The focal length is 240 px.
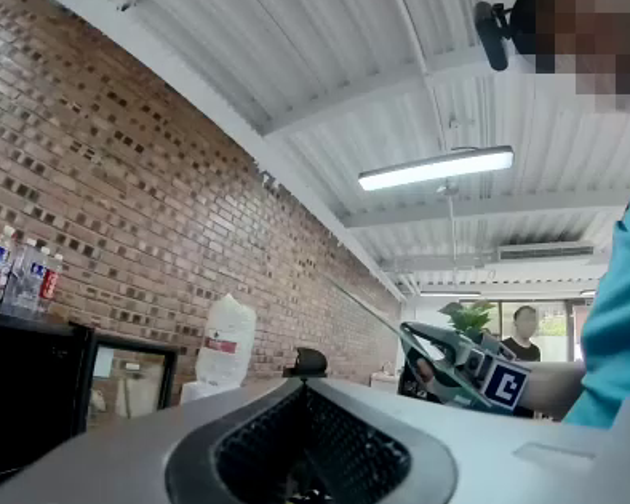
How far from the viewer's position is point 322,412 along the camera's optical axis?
0.087 metres

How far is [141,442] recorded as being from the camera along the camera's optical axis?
46 mm

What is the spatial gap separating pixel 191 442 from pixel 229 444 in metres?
0.012

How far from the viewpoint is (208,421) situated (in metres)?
0.063

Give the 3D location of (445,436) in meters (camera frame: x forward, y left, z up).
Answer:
(0.057, -0.040, -0.055)

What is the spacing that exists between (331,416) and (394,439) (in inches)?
1.21

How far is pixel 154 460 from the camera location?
0.041 m

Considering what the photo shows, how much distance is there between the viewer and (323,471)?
3.10 inches

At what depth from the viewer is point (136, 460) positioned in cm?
3.9

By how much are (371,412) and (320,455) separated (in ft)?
0.117

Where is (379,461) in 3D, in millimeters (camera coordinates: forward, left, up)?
(58, -21, -63)

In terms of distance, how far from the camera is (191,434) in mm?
55

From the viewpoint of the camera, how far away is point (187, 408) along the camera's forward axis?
69 millimetres

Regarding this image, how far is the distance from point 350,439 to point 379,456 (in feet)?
0.046

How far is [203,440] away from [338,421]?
0.048m

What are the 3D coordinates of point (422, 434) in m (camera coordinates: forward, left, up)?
(0.058, -0.033, -0.053)

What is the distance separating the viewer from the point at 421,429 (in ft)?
0.200

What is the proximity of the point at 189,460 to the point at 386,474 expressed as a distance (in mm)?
56
